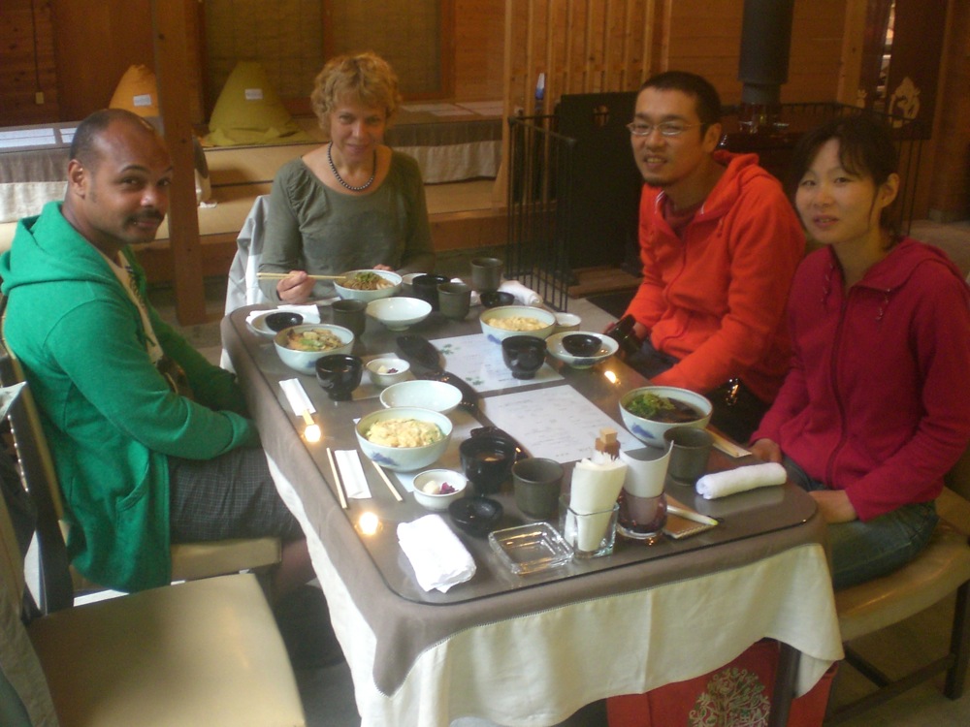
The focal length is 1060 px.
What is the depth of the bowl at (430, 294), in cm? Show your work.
Opposite edges: (416, 275), (438, 310)
Actual span ≈ 9.6 cm
Apparent span = sqrt((438 - 416)^2 + (310 - 275)^2) = 41 px
Distance from the camera = focal length * actual span / apparent span = 1060 * 9.6 / 41 = 248.2 cm
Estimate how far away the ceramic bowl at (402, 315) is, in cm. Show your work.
Opposite edges: (366, 313), (432, 309)
Actual span ≈ 14.4 cm
Apparent span = sqrt((432 - 366)^2 + (313 - 309)^2) = 66 px
Distance from the camera = focal length * actual span / apparent span = 1060 * 14.4 / 66 = 231.3 cm
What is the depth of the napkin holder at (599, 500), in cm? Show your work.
Opposite edges: (604, 460), (583, 551)
Actual span ≈ 13.0 cm
Apparent span = sqrt((604 - 583)^2 + (551 - 460)^2) = 93 px
Distance from the camera = focal length * actual span / apparent span = 1060 * 13.0 / 93 = 148.2 cm
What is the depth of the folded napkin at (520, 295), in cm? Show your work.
Opposite edges: (501, 282), (543, 306)
Actual span ≈ 11.3 cm
Apparent span = sqrt((543 - 501)^2 + (306 - 282)^2) = 48 px
Distance from the camera = focal length * actual span / apparent span = 1060 * 11.3 / 48 = 249.5 cm
